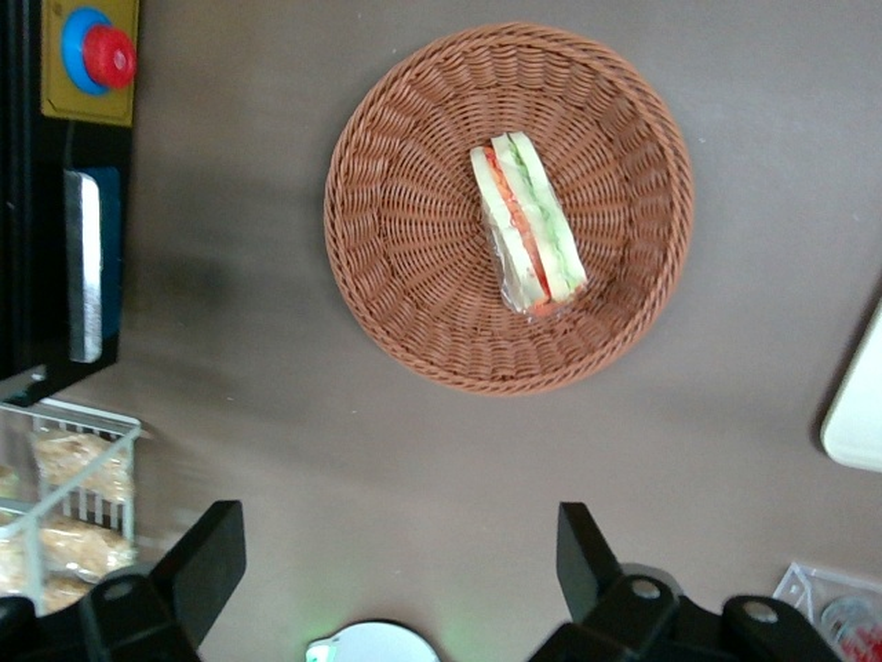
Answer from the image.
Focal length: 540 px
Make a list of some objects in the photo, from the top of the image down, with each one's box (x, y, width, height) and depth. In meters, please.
1. black machine: [0, 0, 134, 405]; 0.398 m
2. brown wicker basket: [325, 23, 368, 371]; 0.489 m
3. red emergency stop button: [83, 25, 53, 63]; 0.396 m
4. wrapped sandwich: [470, 132, 117, 185]; 0.380 m
5. white wire basket: [0, 399, 141, 216]; 0.566 m
6. packaged bread: [32, 430, 102, 73]; 0.563 m
7. packaged bread: [40, 516, 96, 67]; 0.607 m
8. clear plastic container: [773, 563, 109, 99]; 0.580 m

